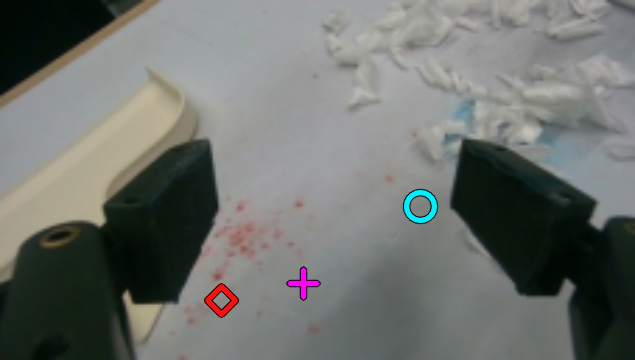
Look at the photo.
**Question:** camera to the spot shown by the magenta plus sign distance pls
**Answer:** 13.9 cm

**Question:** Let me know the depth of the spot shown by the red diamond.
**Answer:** 14.5 cm

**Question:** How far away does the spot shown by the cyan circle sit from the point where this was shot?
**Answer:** 14.5 cm

